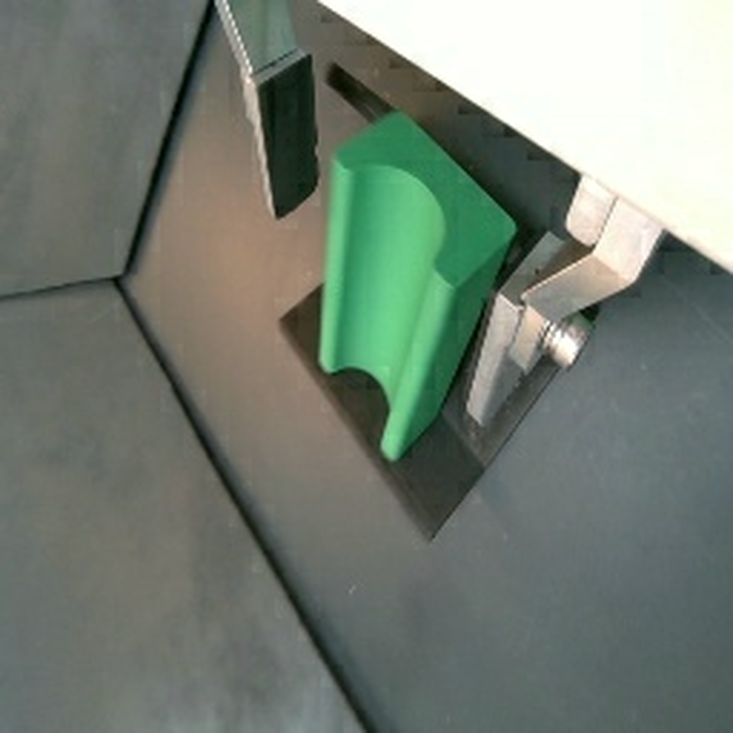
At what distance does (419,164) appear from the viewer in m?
0.157

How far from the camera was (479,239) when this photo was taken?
0.146 meters

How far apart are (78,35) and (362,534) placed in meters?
0.316

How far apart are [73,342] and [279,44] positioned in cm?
31.7

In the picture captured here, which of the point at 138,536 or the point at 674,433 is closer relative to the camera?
the point at 674,433

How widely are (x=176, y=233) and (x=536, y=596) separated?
309 millimetres

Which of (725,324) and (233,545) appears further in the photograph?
(233,545)

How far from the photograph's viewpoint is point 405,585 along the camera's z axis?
26.1 cm

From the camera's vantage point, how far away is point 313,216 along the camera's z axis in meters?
0.276

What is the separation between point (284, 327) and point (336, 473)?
0.079 m

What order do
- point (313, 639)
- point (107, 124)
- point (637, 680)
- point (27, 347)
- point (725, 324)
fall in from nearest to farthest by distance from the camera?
point (725, 324) < point (637, 680) < point (313, 639) < point (107, 124) < point (27, 347)

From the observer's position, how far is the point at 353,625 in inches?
11.16

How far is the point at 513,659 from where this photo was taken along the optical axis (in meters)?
0.230

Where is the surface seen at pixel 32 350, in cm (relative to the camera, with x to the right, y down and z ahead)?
(-26.8, -1.0, 36.4)

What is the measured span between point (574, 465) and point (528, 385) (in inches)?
1.38

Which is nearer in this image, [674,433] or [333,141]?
[674,433]

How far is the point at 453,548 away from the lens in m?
0.243

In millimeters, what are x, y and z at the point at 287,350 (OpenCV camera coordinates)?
(-46, -8, 295)

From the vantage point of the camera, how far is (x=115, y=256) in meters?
0.371

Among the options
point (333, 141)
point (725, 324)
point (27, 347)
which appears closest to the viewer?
point (725, 324)

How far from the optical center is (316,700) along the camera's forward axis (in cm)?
27.8

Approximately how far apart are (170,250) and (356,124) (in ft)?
0.588

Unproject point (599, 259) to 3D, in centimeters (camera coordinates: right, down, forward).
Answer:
(4.8, -1.6, 8.8)
